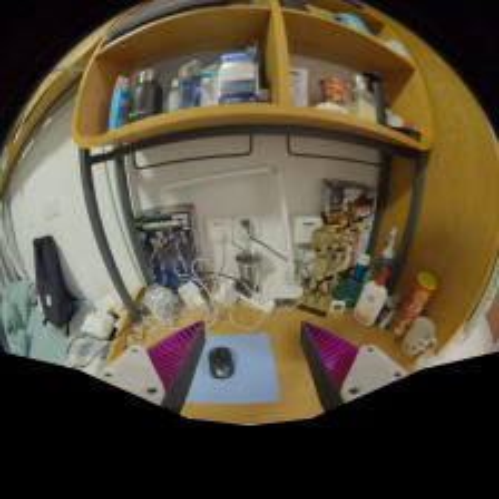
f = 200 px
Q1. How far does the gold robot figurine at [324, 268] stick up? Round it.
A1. In this pose, the height of the gold robot figurine at [324, 268] is 9 in.

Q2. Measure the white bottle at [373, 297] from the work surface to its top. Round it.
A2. In this pose, the height of the white bottle at [373, 297] is 7 in.

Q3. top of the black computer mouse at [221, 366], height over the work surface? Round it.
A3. Measured up from the work surface, the highest point of the black computer mouse at [221, 366] is at 2 in.

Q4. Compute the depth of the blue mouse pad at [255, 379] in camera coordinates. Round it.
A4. Seen from the camera, the blue mouse pad at [255, 379] lies at a depth of 15 in.

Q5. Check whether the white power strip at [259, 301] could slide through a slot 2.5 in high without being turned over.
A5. Yes.

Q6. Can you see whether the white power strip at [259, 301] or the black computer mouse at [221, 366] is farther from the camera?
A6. Between the white power strip at [259, 301] and the black computer mouse at [221, 366], the one lying at greater depth is the white power strip.

